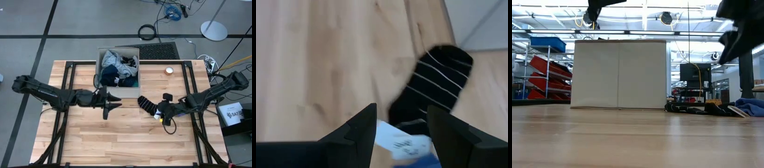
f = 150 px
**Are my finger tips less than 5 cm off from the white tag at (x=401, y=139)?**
No

